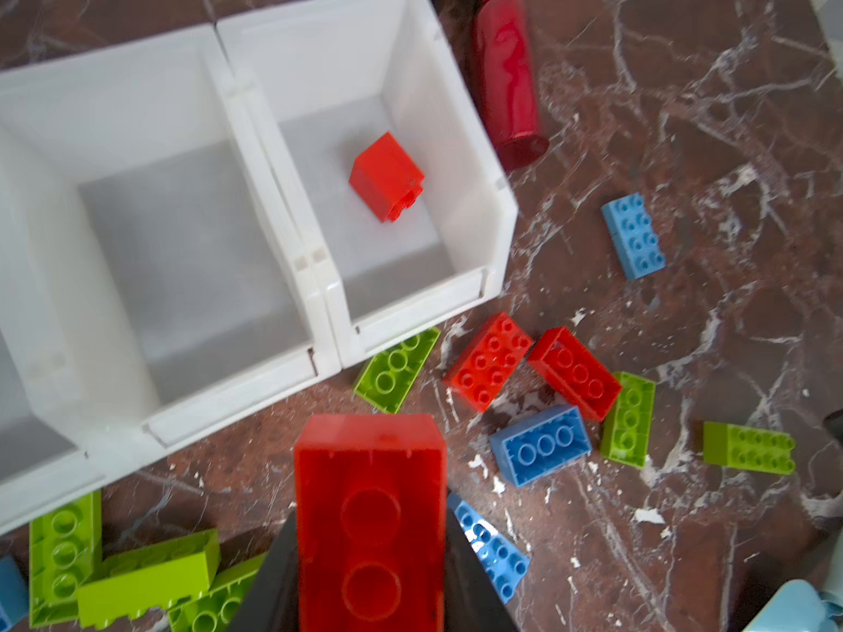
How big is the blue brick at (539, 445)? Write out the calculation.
Actual size ≈ 7.1 cm
Edges: (497, 464), (583, 426)
Size in pixels = √((583 - 497)² + (464 - 426)²) = 94 px
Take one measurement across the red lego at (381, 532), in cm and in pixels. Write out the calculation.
Actual size ≈ 3.0 cm
Edges: (297, 532), (444, 532)
Size in pixels = 444 - 297 = 147 px
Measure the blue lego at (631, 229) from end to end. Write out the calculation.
Actual size ≈ 6.3 cm
Edges: (620, 199), (648, 274)
Size in pixels = √((648 - 620)² + (274 - 199)²) = 80 px
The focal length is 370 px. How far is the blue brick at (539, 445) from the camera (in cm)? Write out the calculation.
Depth = focal length × actual size / size in pixels = 370 × 7.1 / 94 = 27.9 cm
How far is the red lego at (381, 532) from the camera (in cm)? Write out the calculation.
Depth = focal length × actual size / size in pixels = 370 × 3.0 / 147 = 7.6 cm
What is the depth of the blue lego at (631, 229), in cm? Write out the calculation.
Depth = focal length × actual size / size in pixels = 370 × 6.3 / 80 = 29.1 cm
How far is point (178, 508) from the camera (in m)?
0.230
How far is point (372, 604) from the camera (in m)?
0.075
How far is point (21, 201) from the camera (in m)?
0.169
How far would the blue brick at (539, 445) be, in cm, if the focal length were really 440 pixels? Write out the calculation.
Depth = focal length × actual size / size in pixels = 440 × 7.1 / 94 = 33.2 cm
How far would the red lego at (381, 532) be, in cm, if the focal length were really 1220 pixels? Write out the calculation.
Depth = focal length × actual size / size in pixels = 1220 × 3.0 / 147 = 24.9 cm
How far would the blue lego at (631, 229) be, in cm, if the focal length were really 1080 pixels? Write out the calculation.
Depth = focal length × actual size / size in pixels = 1080 × 6.3 / 80 = 85.0 cm
